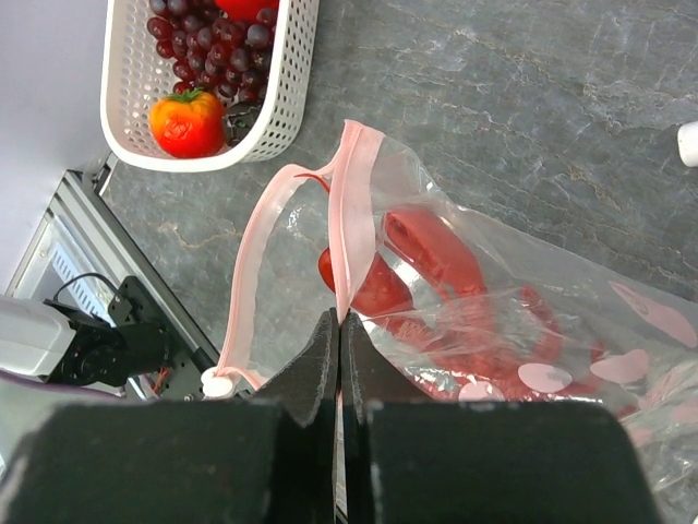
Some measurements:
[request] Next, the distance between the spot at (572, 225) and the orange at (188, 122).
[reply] Roughly 0.369 m.
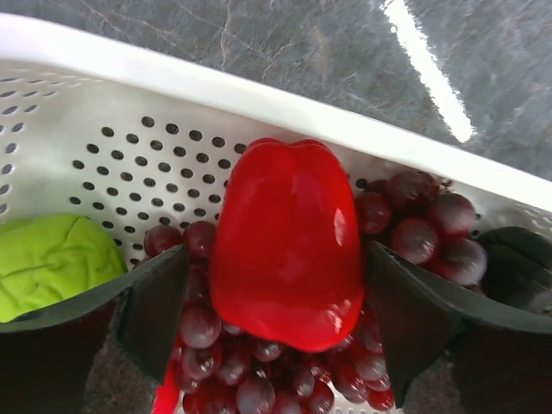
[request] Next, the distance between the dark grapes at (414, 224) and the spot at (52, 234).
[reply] Roughly 0.160 m.
